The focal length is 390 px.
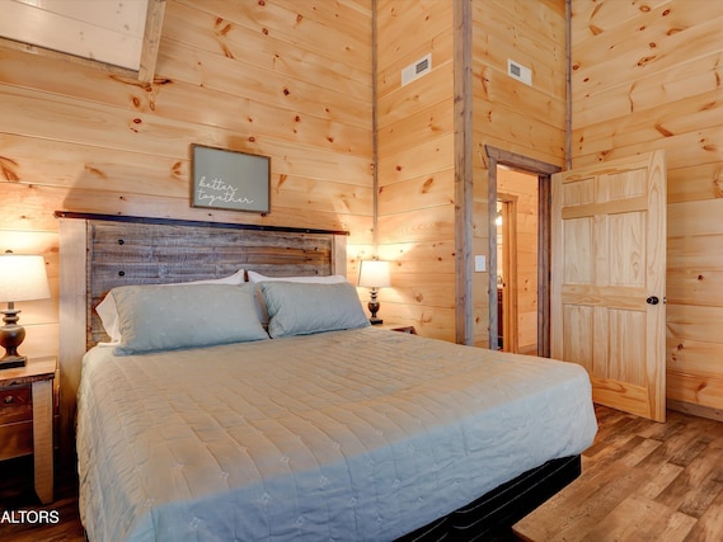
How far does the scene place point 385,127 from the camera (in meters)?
3.46

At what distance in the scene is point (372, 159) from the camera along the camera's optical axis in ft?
11.7

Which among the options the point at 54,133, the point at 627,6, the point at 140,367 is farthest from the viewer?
the point at 627,6

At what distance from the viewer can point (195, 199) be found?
8.50 ft

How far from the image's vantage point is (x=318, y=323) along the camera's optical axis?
2.41 m

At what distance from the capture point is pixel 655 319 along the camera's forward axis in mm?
2761

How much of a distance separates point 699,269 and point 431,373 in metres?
2.51

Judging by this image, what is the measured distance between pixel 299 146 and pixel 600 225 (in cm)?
244

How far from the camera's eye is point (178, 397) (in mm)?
1226

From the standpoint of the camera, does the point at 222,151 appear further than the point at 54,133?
Yes

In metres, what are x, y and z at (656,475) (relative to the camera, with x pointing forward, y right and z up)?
(1.99, 1.47, -1.02)

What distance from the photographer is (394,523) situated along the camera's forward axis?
3.24 ft

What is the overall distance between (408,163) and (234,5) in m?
1.72

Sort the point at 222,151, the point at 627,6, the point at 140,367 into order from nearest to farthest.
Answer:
the point at 140,367 < the point at 222,151 < the point at 627,6

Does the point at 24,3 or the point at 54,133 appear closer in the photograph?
the point at 24,3

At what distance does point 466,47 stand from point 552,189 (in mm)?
1381

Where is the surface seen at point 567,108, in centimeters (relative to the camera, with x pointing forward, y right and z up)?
(360, 187, 148)

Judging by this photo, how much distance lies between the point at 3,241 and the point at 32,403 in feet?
2.97

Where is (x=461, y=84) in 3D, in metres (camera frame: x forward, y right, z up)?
(2.78, 0.71, 1.32)

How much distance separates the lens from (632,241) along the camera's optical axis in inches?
113

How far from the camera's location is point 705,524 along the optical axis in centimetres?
161

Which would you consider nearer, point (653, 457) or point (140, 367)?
point (140, 367)

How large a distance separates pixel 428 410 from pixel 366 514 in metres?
0.34
